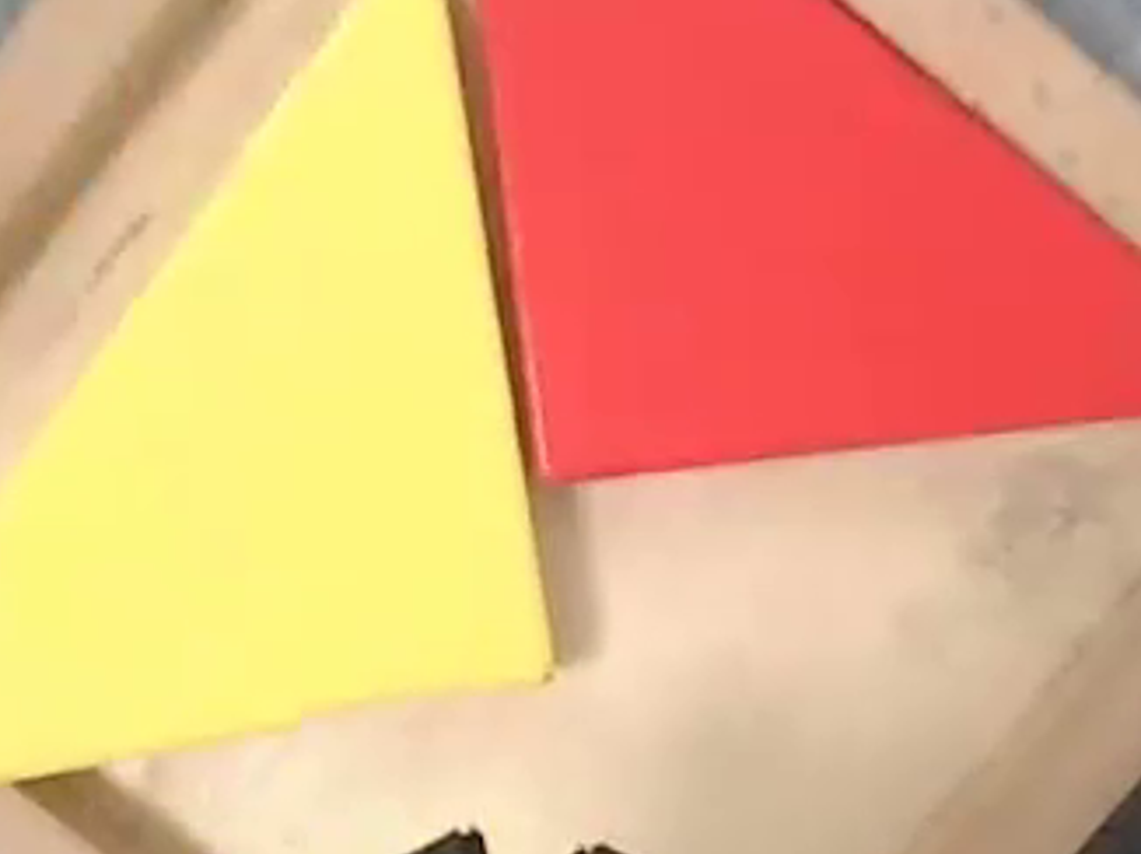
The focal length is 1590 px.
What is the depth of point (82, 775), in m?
0.16
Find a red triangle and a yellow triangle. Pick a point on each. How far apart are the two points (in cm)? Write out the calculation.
Red triangle: pixel (792, 190), depth ≈ 14.2 cm
Yellow triangle: pixel (232, 467), depth ≈ 14.6 cm
Gap in the image plane ≈ 5.6 cm
Depth gap = 14.6 - 14.2 = 0.4 cm
Distance = sqrt(gap in the image plane^2 + depth gap^2) = sqrt(5.6^2 + 0.4^2) = 5.6 cm
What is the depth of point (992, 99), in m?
0.14
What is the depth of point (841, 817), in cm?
15.6
